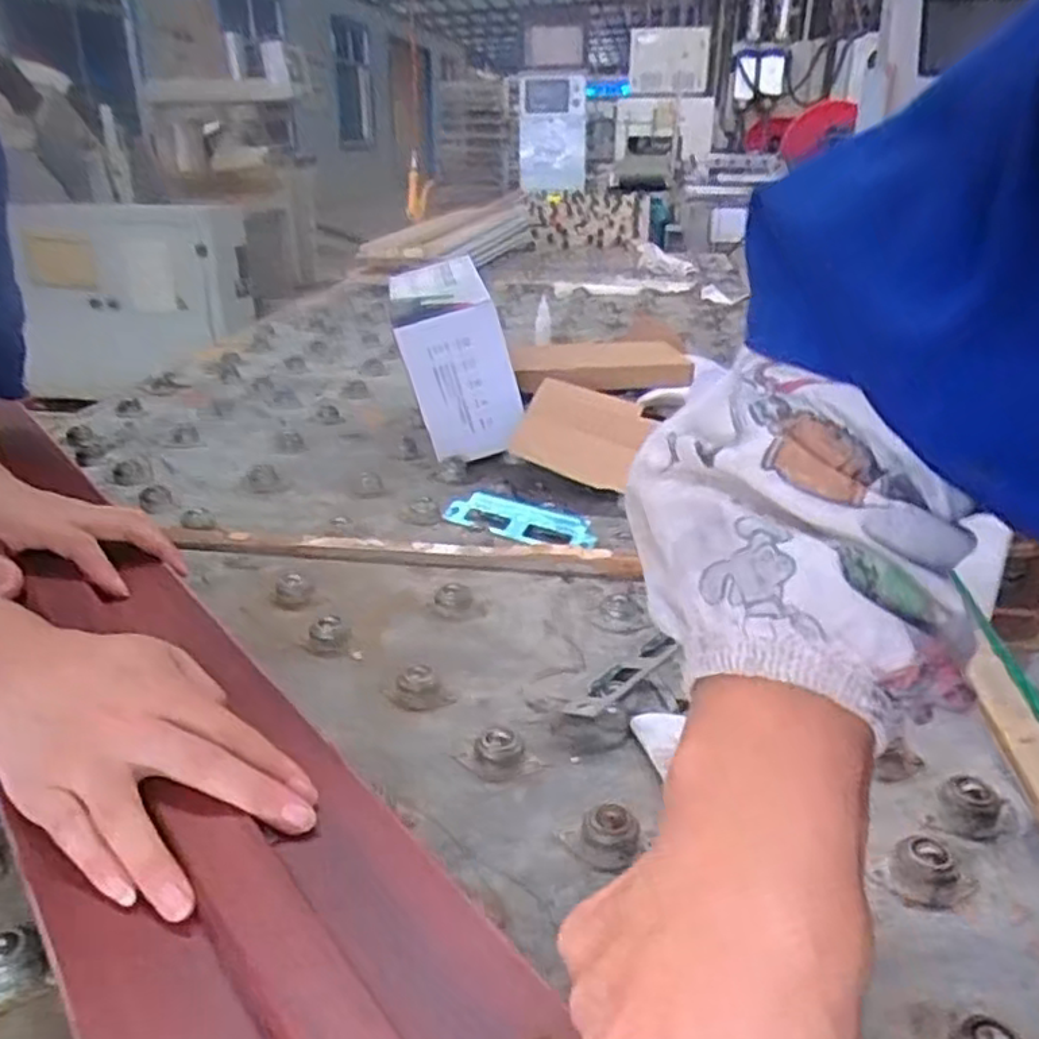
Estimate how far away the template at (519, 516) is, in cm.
70.7
